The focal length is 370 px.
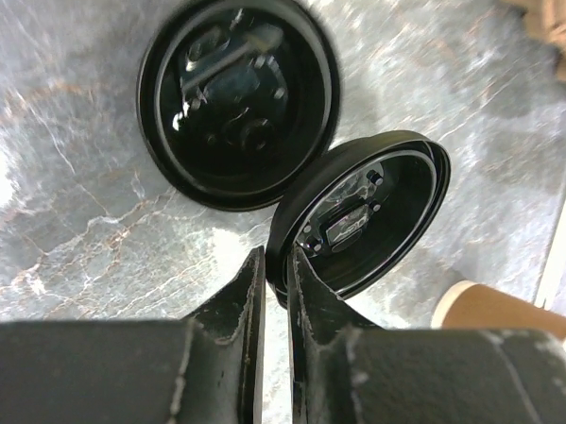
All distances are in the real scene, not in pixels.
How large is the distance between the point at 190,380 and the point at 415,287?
279 mm

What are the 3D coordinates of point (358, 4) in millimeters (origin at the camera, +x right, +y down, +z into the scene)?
(38, -104, 184)

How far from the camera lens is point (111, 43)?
13.7 cm

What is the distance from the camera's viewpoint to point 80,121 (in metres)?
0.140

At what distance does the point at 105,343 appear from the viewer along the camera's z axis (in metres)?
0.033

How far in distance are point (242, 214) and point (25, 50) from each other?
0.362 ft

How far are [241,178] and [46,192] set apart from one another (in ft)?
0.255

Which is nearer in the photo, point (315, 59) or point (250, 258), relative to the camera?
point (250, 258)

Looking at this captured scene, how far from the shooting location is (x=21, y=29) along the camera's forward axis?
12.3 cm

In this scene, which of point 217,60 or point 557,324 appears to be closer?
point 217,60

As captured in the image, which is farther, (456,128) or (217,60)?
(456,128)

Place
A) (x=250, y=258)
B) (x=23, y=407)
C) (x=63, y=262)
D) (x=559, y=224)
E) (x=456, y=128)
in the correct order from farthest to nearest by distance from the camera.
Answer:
(x=559, y=224) → (x=456, y=128) → (x=63, y=262) → (x=250, y=258) → (x=23, y=407)

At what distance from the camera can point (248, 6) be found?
0.138m

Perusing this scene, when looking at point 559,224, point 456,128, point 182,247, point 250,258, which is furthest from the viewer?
point 559,224

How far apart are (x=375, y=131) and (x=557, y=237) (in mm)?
311

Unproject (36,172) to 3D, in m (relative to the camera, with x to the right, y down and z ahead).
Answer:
(-0.094, -0.015, 0.139)

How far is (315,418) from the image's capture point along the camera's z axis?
6.7cm

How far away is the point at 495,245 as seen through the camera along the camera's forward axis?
338 millimetres

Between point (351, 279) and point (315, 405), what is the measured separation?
0.391ft

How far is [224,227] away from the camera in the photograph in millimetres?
188

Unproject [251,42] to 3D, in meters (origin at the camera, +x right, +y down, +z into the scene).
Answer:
(-0.012, -0.068, 0.147)

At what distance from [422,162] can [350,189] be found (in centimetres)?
3.2

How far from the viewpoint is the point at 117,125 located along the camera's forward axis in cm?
14.7
